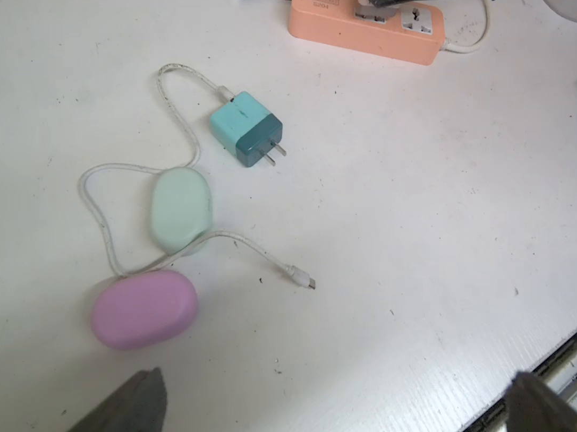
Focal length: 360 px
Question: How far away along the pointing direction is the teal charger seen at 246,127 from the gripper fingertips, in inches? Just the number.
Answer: 8.1

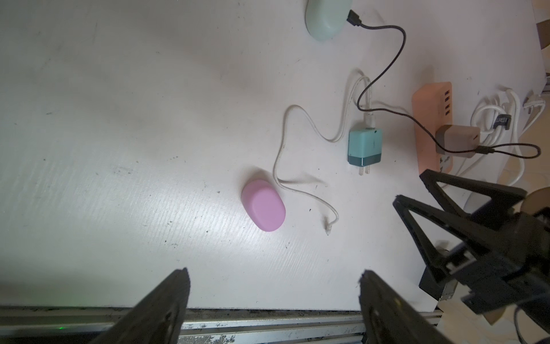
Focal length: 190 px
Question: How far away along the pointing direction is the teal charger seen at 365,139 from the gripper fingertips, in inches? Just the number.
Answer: 7.1

